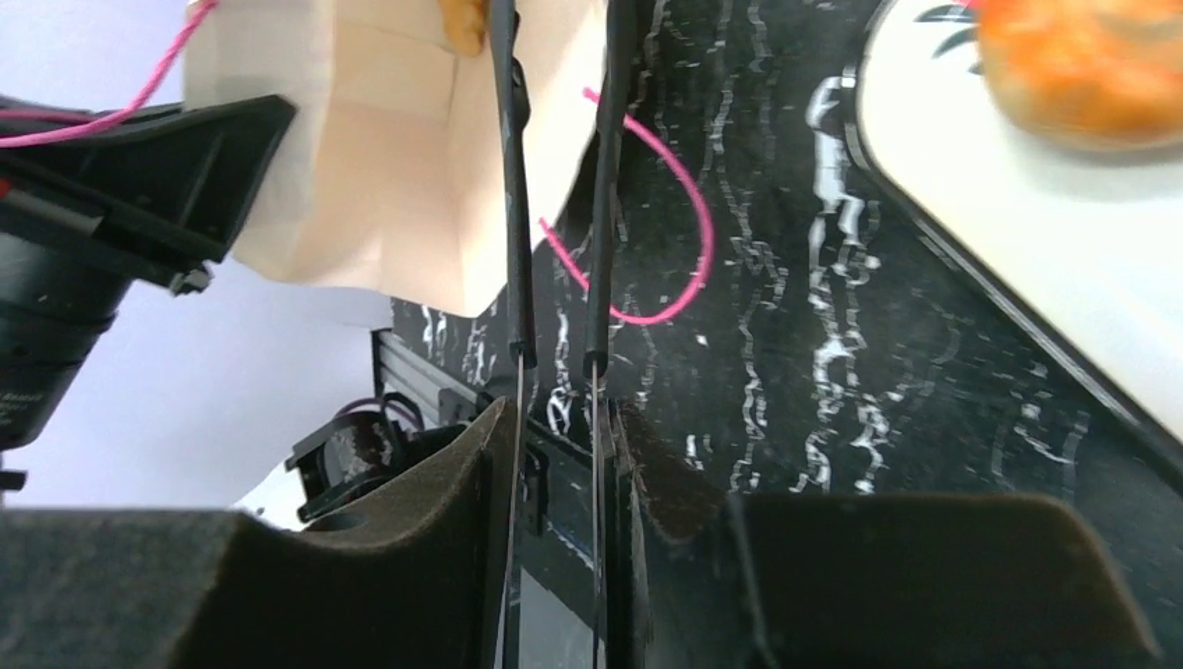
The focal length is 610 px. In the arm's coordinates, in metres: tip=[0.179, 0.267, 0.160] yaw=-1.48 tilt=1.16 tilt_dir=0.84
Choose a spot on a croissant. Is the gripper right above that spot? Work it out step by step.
Croissant: at (1081, 56)
Spot straight below the gripper: (885, 355)
Error right in the image ≈ 0.067 m
Error up in the image ≈ 0.084 m
Image right, in the arm's axes = (cos(yaw), sin(yaw)) = (cos(-1.48), sin(-1.48)) = (0.091, -0.996)
Image up, in the arm's axes = (-sin(yaw), cos(yaw)) = (0.996, 0.091)
Move = error right · image right + error up · image up = 0.067 · (0.091, -0.996) + 0.084 · (0.996, 0.091) = (0.090, -0.059) m
Target = tip + move = (0.179, 0.267) + (0.090, -0.059) = (0.269, 0.208) m
Length of the move = √(0.090² + (-0.059)²) = 0.108 m
Lined up (within 0.02 m)? 0.108 ≥ 0.02, so no
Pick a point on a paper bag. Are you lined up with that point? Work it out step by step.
Paper bag: at (380, 208)
Spot straight below the gripper: (885, 355)
Error right in the image ≈ -0.244 m
Error up in the image ≈ 0.065 m
Image right, in the arm's axes = (cos(yaw), sin(yaw)) = (cos(-1.48), sin(-1.48)) = (0.091, -0.996)
Image up, in the arm's axes = (-sin(yaw), cos(yaw)) = (0.996, 0.091)
Move = error right · image right + error up · image up = -0.244 · (0.091, -0.996) + 0.065 · (0.996, 0.091) = (0.043, 0.249) m
Target = tip + move = (0.179, 0.267) + (0.043, 0.249) = (0.222, 0.516) m
Length of the move = √(0.043² + 0.249²) = 0.253 m
Lined up (within 0.02 m)? 0.253 ≥ 0.02, so no
